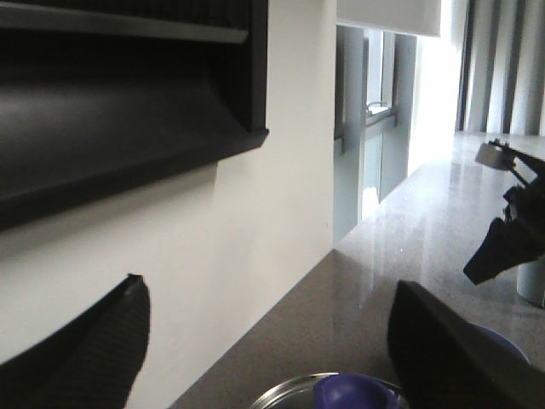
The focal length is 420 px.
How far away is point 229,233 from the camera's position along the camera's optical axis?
23.50 inches

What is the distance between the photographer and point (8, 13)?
246 millimetres

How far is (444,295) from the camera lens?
29.94 inches

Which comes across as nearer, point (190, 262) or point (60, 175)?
point (60, 175)

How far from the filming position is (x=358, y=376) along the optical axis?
30.1cm

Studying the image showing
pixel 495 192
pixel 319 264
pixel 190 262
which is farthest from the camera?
pixel 495 192

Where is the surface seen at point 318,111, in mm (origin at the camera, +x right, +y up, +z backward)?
(86, 145, -800)

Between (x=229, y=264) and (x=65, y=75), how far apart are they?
0.352 metres

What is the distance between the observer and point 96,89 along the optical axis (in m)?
0.354

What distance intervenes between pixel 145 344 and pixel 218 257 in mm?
476

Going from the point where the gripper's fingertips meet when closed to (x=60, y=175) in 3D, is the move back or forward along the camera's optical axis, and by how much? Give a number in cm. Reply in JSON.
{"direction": "forward", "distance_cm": 18.3}

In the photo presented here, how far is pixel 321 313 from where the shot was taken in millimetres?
703

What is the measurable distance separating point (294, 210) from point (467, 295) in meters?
0.346

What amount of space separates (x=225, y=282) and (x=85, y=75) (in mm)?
352

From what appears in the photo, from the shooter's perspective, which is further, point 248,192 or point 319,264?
point 319,264

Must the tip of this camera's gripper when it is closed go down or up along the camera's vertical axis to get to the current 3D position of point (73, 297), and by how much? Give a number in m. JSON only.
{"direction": "down", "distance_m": 0.068}

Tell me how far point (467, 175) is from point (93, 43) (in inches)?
57.54

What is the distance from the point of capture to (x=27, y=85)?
306mm

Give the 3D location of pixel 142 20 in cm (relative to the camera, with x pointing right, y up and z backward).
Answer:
(-10.1, 12.8, -32.6)

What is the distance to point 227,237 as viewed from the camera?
23.38 inches

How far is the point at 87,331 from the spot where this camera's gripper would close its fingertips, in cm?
5.1

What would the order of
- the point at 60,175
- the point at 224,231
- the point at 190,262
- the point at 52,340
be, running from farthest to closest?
the point at 224,231, the point at 190,262, the point at 60,175, the point at 52,340

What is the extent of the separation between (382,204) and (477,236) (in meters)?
0.295

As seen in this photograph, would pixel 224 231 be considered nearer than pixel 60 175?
No

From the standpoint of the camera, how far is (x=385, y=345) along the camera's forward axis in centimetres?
62.9

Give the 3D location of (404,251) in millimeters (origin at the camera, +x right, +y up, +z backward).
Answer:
(288, -141, -926)

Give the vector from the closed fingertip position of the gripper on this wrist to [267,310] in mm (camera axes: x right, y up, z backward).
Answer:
(-9, -178, -605)
